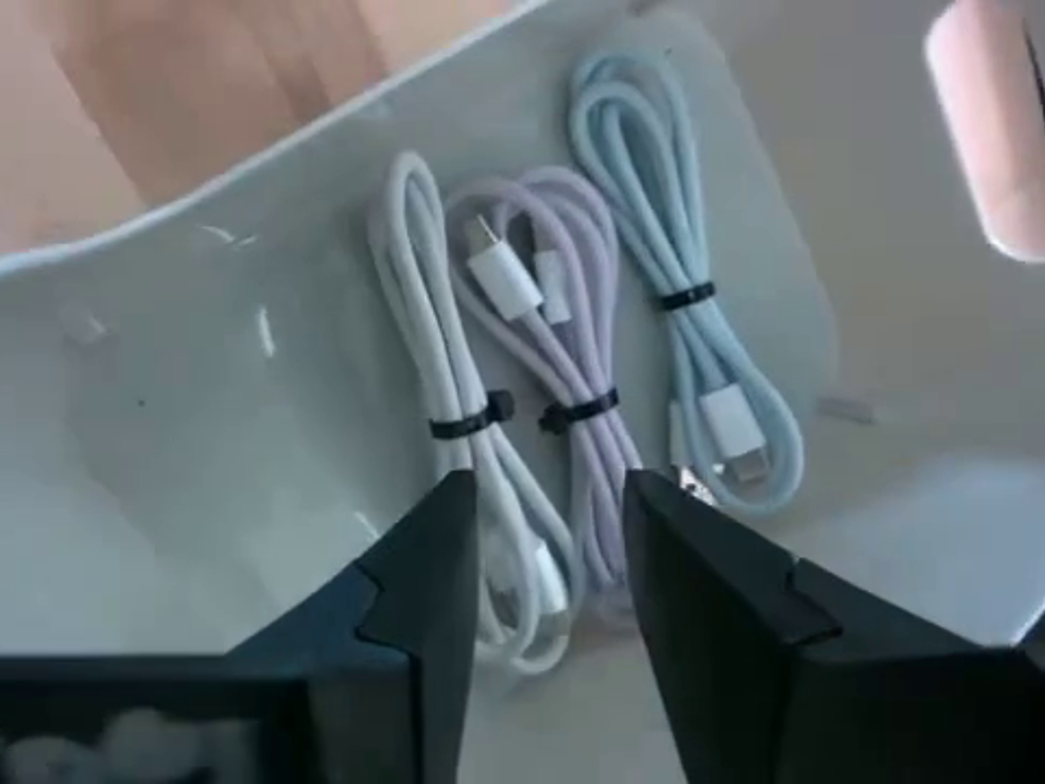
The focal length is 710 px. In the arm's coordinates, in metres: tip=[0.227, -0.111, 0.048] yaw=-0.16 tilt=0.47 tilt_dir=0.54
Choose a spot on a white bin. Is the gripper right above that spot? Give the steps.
White bin: pixel (99, 480)
Where the gripper would land: (496, 472)
Error right in the picture ≈ -0.071 m
Error up in the picture ≈ 0.001 m
Picture right, in the arm's axes = (cos(yaw), sin(yaw)) = (cos(-0.16), sin(-0.16)) = (0.987, -0.159)
Picture up, in the arm's axes = (-sin(yaw), cos(yaw)) = (0.159, 0.987)
Move = error right * picture right + error up * picture up = -0.071 * (0.987, -0.159) + 0.001 * (0.159, 0.987) = (-0.070, 0.012) m
New position = tip + move = (0.227, -0.111) + (-0.070, 0.012) = (0.157, -0.099) m
Distance to move = sqrt((-0.070)^2 + 0.012^2) = 0.071 m
Lined up (within 0.02 m)? 0.071 >= 0.02, so no
